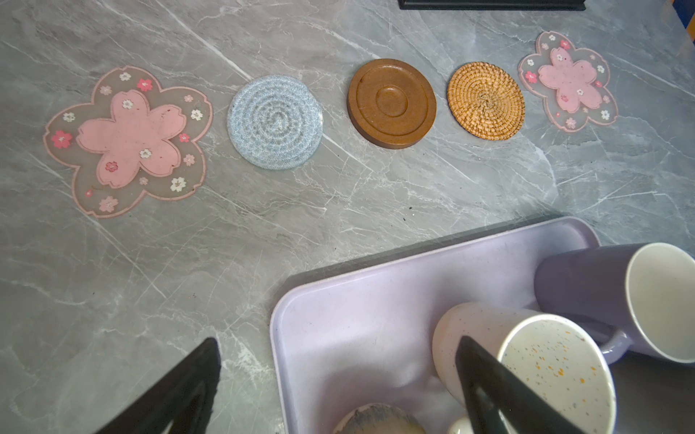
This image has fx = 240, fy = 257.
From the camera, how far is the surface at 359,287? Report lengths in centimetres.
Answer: About 24.8 cm from the camera.
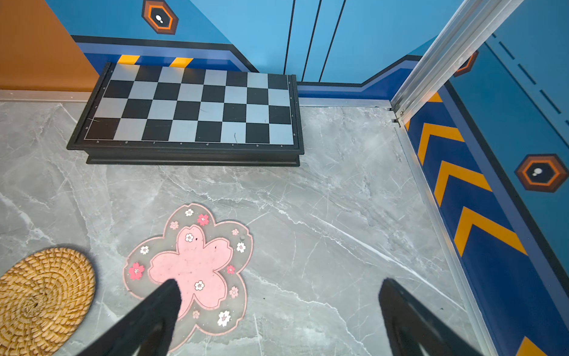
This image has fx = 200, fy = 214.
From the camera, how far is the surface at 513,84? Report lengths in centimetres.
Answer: About 27.9 cm from the camera.
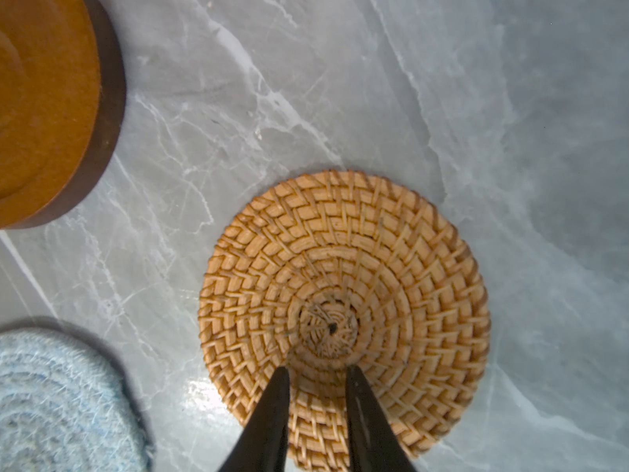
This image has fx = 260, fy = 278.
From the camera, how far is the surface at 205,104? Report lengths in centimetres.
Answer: About 10.3 cm from the camera.
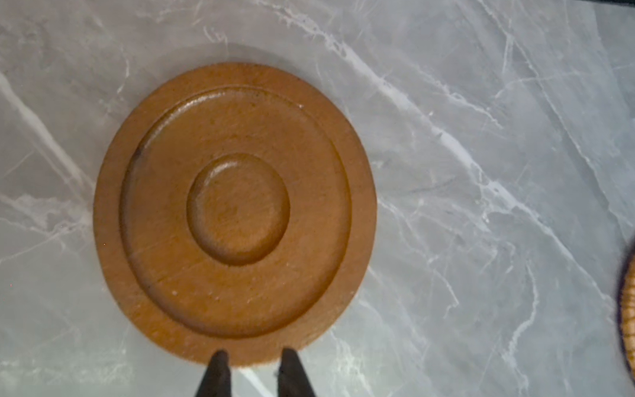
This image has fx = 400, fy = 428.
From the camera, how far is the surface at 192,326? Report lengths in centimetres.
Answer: About 15.0 cm from the camera.
